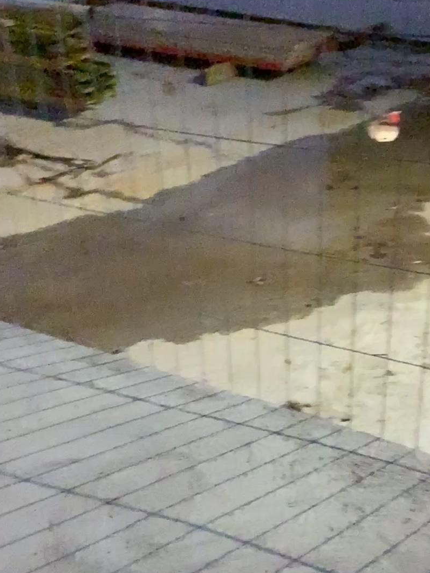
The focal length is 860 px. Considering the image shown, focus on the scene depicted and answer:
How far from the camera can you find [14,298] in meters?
3.85

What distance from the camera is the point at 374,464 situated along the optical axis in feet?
7.46

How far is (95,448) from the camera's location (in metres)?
2.45

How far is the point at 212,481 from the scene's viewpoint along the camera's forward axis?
2.27 m

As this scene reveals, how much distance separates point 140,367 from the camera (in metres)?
2.92

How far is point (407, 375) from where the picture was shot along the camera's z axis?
10.3ft

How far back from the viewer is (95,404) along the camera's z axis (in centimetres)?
266

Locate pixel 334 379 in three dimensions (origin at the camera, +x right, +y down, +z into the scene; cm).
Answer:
(44, 35, 316)

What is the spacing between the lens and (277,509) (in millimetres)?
2145

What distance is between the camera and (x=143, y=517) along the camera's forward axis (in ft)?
7.09
